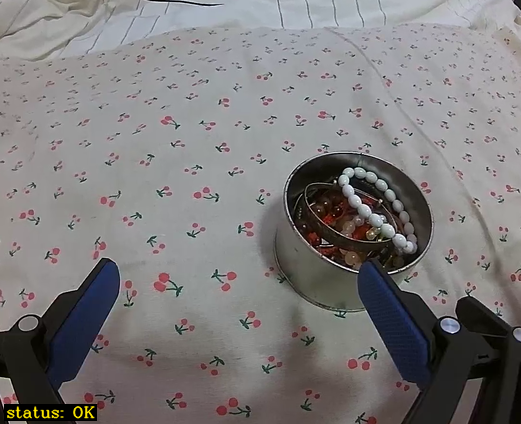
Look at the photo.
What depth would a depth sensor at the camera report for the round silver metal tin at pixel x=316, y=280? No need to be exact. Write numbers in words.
one hundred sixty-one millimetres

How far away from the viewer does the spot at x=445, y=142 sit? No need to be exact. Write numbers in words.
two hundred fifty-eight millimetres

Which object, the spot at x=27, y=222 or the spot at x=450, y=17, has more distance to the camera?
the spot at x=450, y=17

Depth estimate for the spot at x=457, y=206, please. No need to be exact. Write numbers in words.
two hundred eleven millimetres

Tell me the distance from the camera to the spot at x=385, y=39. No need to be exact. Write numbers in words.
three hundred eighty millimetres

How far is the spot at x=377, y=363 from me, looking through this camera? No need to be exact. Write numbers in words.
one hundred fifty-four millimetres

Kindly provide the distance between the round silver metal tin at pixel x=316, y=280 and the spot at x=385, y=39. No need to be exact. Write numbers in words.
four hundred eight millimetres

